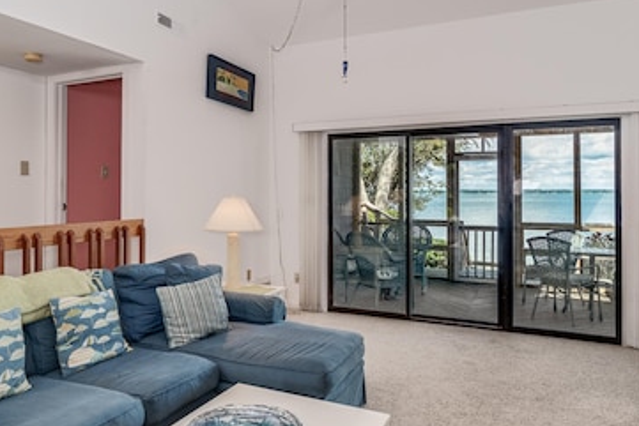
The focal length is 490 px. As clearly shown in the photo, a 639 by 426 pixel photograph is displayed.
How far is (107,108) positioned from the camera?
13.1ft

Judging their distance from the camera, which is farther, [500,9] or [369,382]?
[500,9]

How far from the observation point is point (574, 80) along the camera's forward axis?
13.2 ft

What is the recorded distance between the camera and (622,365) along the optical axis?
3.68m

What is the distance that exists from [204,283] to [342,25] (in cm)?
290

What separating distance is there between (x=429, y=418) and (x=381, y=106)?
111 inches

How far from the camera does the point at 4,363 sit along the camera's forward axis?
196cm

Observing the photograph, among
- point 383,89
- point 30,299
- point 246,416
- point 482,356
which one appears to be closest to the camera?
point 246,416

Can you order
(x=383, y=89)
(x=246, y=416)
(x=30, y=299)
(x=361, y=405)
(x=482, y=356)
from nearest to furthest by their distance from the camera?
(x=246, y=416)
(x=30, y=299)
(x=361, y=405)
(x=482, y=356)
(x=383, y=89)

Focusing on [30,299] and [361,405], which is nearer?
[30,299]

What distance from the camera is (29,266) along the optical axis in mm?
2858

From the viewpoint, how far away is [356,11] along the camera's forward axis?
4.34m

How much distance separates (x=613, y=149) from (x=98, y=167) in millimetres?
4228

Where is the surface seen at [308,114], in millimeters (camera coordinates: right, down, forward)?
(-119, -1023, 5000)

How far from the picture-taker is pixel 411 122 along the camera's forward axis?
453 cm

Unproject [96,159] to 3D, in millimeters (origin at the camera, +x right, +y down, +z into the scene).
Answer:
(-1871, -450, 4018)

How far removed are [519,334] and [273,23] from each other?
362 centimetres

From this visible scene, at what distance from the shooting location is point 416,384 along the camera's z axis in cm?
328

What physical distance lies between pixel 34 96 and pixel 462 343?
4026 millimetres

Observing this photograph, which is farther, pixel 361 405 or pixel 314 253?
pixel 314 253

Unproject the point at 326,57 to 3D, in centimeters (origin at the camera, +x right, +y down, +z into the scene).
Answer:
(6, -158, 490)

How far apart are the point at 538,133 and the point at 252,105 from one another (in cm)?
263

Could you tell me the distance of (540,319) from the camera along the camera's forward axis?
177 inches
